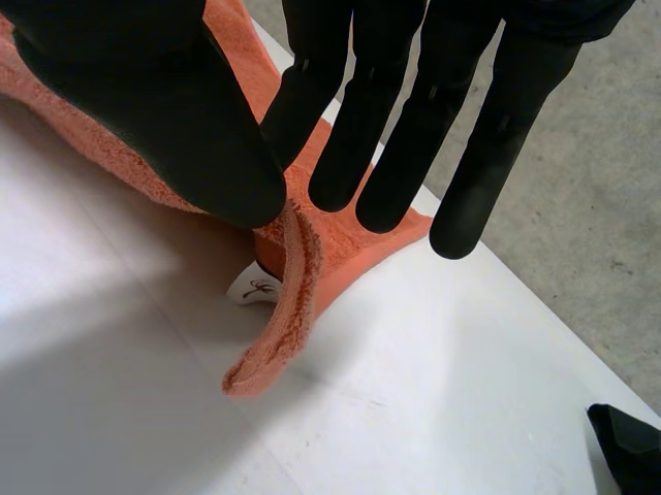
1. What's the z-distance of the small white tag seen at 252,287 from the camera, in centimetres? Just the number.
19.1
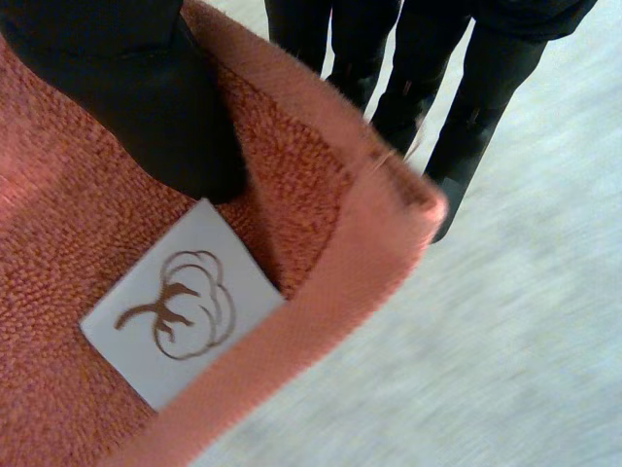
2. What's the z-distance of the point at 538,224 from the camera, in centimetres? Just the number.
51.9
